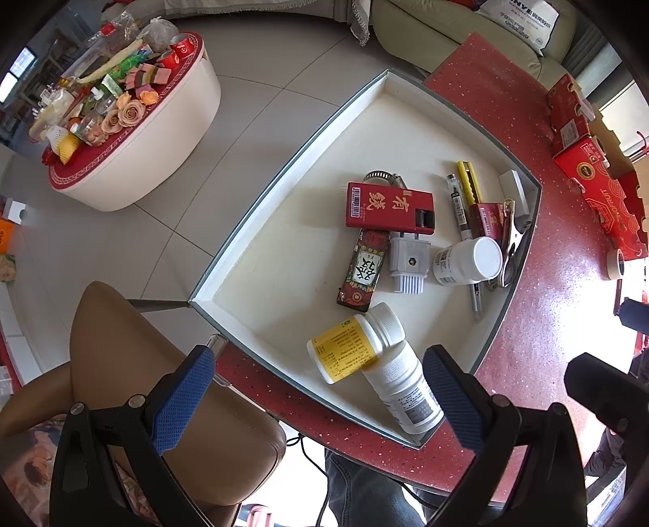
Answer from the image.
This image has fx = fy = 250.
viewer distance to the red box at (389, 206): 0.171 metres.
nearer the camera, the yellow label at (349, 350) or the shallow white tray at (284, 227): The yellow label.
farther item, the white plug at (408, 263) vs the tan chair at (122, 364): The tan chair.
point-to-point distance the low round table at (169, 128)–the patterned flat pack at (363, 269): 0.754 metres.
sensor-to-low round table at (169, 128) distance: 0.555 metres.
